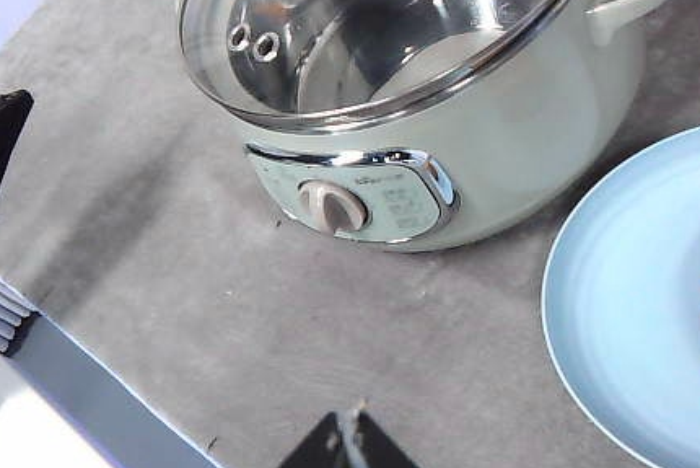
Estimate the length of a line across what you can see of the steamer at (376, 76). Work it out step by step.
Actual size ≈ 24.5 cm
Endpoints: (191, 76), (638, 76)
Size in the image = 638 - 191 = 447 px
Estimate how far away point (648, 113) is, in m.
0.440
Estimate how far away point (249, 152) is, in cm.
41.0
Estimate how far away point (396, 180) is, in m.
0.365
